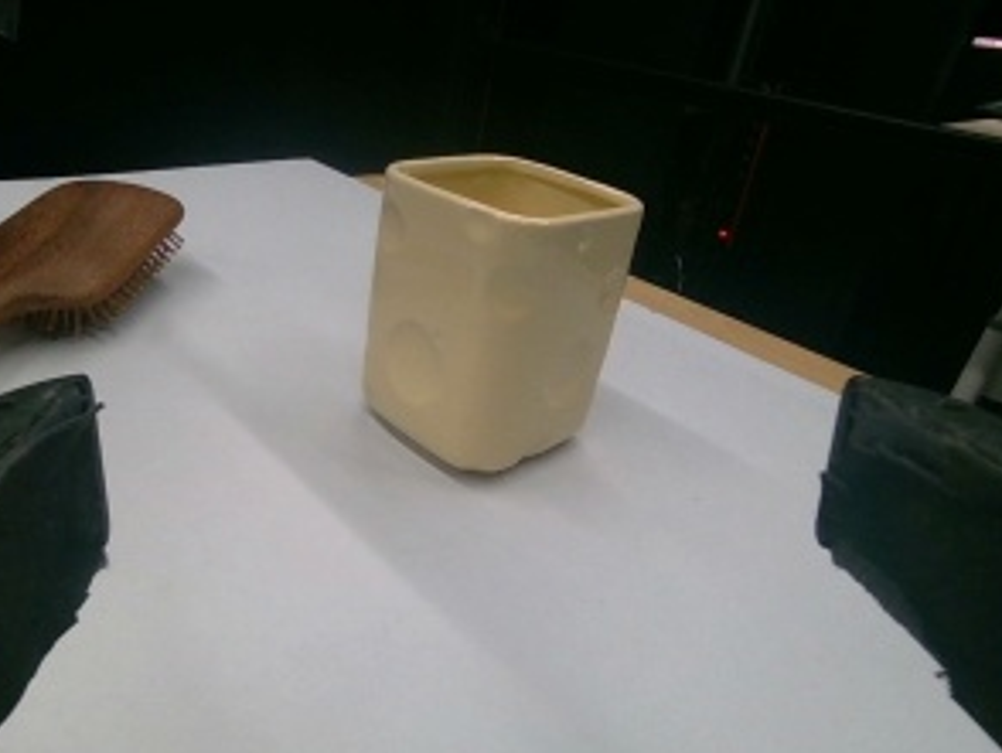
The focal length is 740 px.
If every pixel's x is replaced by image width minus x, does the cup then sit to the left or right of the hairbrush?
Answer:
Left.
If the photo were cut along a vertical line running between the hairbrush and the cup, which piece would hold the hairbrush, the left or right one?
Answer:
Left.
